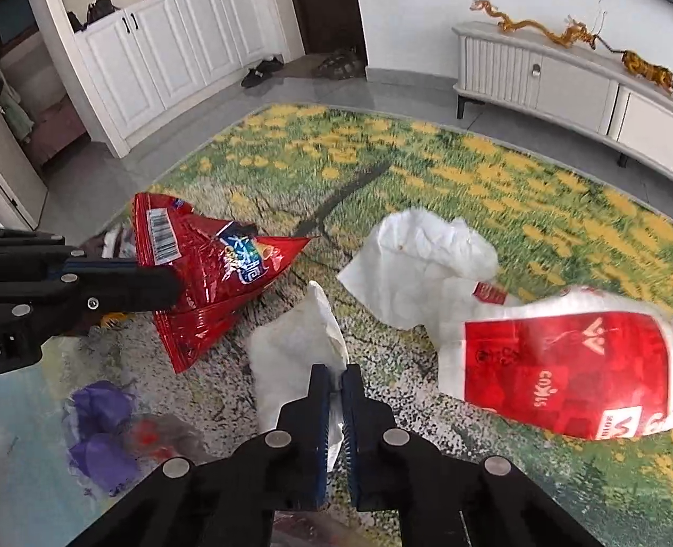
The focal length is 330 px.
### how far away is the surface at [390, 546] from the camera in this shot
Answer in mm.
91

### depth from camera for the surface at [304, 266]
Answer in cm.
18.8

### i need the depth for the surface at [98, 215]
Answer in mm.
1301

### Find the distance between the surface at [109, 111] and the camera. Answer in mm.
1483

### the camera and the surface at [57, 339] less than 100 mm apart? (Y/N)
N.

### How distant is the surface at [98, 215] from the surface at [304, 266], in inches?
64.5

